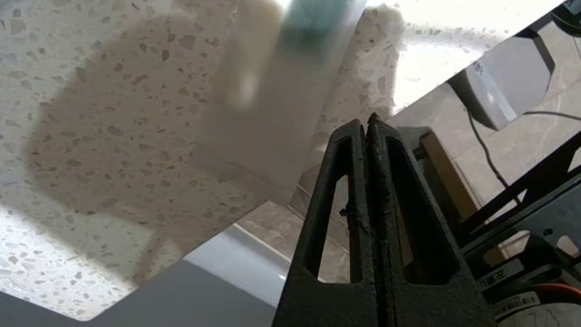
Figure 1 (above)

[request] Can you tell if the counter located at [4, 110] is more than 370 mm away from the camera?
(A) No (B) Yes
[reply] A
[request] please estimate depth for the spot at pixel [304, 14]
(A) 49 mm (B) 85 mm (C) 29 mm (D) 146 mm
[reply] D
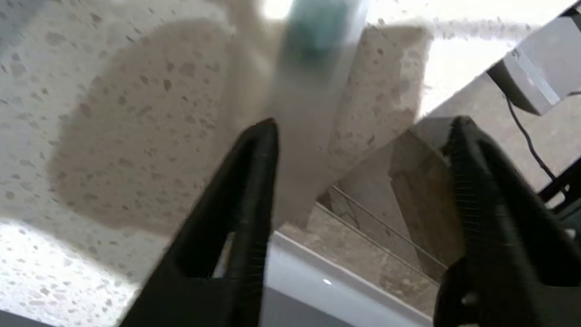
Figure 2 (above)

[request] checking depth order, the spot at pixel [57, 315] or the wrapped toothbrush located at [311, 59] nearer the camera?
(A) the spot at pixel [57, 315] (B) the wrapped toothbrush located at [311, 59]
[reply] B
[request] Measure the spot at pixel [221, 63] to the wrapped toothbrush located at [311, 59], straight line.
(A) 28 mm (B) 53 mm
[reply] A
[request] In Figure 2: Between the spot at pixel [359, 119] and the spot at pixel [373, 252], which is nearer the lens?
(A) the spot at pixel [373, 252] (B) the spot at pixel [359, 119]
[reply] B
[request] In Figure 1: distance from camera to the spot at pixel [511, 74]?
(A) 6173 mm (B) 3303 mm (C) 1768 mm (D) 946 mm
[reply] D
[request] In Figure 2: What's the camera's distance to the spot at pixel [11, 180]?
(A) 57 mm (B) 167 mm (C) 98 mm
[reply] B
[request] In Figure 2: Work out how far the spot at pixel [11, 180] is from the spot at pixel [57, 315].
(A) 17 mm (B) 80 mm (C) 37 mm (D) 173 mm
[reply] B
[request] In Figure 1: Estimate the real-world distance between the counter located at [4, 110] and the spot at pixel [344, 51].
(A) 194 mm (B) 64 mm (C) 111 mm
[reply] C
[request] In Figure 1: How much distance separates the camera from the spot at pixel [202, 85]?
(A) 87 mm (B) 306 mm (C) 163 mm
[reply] C
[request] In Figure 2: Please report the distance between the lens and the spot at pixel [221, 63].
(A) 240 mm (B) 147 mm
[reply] B
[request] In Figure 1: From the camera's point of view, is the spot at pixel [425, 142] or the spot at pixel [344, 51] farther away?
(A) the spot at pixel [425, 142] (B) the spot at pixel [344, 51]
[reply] A
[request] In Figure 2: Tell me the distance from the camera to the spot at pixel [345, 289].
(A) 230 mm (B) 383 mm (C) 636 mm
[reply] C
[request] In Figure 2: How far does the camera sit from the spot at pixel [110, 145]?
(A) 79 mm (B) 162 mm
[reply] B
